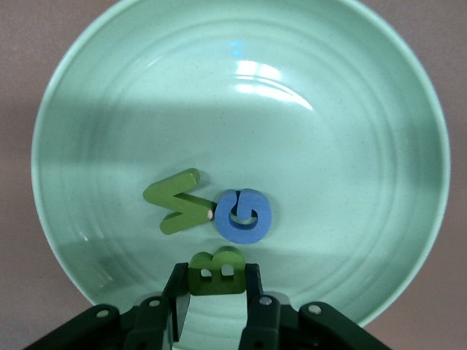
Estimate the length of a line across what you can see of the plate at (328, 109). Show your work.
Actual size ≈ 19.4 cm
Opposite edges: (32, 174), (449, 174)
Size in the image = 449 - 32 = 417 px
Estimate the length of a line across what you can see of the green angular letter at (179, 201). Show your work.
Actual size ≈ 3.0 cm
Opposite edges: (169, 177), (190, 228)
Size in the image = sqrt((190 - 169)^2 + (228 - 177)^2) = 55 px
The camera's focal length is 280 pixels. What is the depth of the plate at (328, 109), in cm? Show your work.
Depth = focal length * actual size / size in the image = 280 * 19.4 / 417 = 13.0 cm
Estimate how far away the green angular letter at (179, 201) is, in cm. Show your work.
Depth = focal length * actual size / size in the image = 280 * 3.0 / 55 = 15.3 cm
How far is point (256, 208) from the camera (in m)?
0.153
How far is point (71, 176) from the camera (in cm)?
14.6
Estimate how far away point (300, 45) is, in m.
0.132
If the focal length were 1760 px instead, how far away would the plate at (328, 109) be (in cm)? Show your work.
Depth = focal length * actual size / size in the image = 1760 * 19.4 / 417 = 81.9 cm
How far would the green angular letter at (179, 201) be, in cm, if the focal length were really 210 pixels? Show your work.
Depth = focal length * actual size / size in the image = 210 * 3.0 / 55 = 11.5 cm
